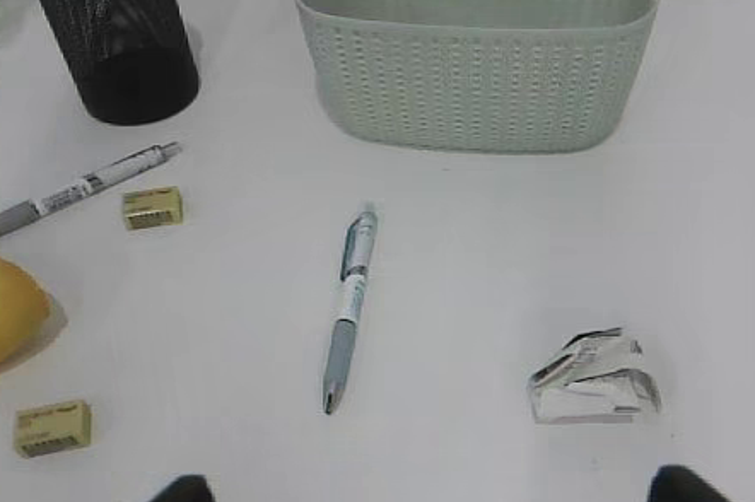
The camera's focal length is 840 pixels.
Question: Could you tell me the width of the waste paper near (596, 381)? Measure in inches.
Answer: 2.2 inches.

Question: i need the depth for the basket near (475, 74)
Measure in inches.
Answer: 18.4 inches.

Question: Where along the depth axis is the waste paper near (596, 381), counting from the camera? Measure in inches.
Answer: 15.8 inches.

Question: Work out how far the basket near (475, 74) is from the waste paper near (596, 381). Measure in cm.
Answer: 19.0 centimeters.

